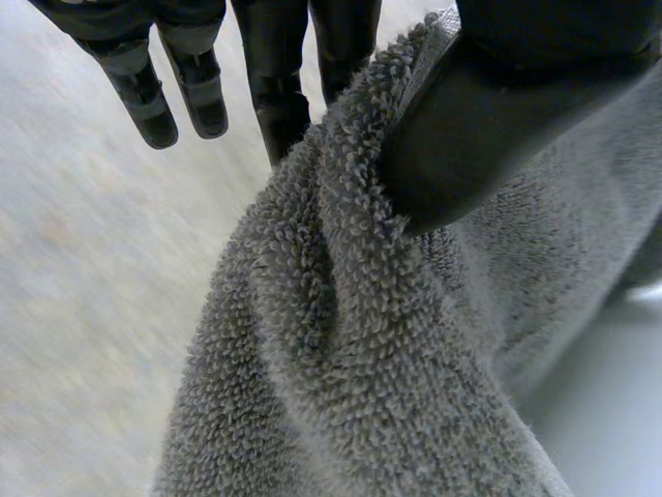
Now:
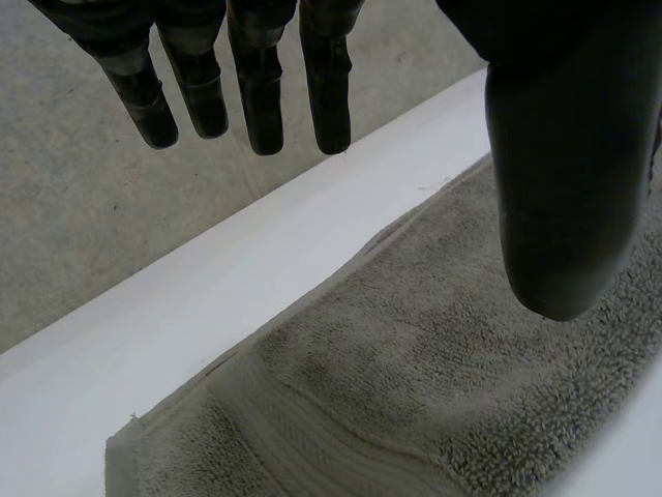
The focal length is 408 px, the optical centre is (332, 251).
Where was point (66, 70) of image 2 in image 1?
[164, 277]
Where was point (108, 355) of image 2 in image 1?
out of view
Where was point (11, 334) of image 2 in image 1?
out of view
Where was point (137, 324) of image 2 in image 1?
out of view
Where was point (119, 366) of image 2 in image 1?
out of view
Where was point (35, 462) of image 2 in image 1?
out of view
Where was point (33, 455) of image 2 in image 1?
out of view
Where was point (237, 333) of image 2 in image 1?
out of view
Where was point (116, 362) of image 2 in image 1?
out of view
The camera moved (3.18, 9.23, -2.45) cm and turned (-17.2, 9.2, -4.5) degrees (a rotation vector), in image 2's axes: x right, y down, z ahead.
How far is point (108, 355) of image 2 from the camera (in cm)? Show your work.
Same point in image 1: out of view, so can't triangulate
Estimated depth ≈ 42.1 cm
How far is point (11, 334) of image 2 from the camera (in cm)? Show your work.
Same point in image 1: out of view, so can't triangulate
Estimated depth ≈ 55.3 cm
